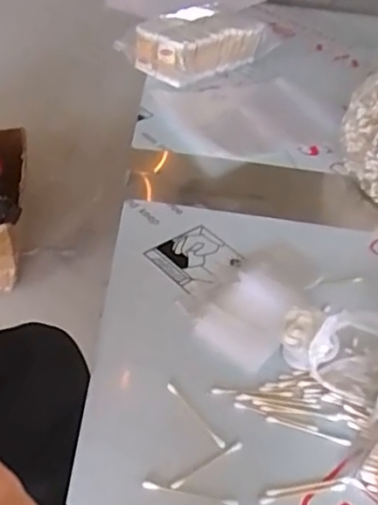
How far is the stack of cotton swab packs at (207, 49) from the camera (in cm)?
105.5
